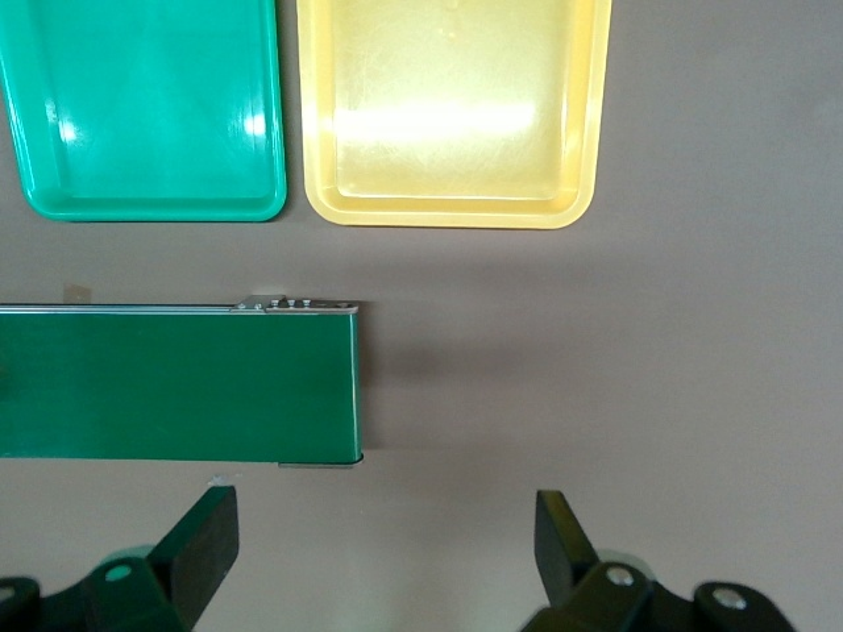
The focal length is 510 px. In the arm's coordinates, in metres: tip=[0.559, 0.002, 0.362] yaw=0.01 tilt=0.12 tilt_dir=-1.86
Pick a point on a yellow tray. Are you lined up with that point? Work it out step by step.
Yellow tray: at (455, 107)
Where the gripper would land: (422, 295)
Error right in the image ≈ 0.032 m
Error up in the image ≈ 0.180 m
Image right, in the arm's axes = (cos(yaw), sin(yaw)) = (cos(0.01), sin(0.01)) = (1.000, 0.010)
Image up, in the arm's axes = (-sin(yaw), cos(yaw)) = (-0.010, 1.000)
Move = error right × image right + error up × image up = 0.032 × (1.000, 0.010) + 0.180 × (-0.010, 1.000) = (0.030, 0.180) m
New position = tip + move = (0.559, 0.002) + (0.030, 0.180) = (0.589, 0.182) m
Distance to move = √(0.030² + 0.180²) = 0.182 m
Lined up (within 0.02 m)? 0.182 ≥ 0.02, so no
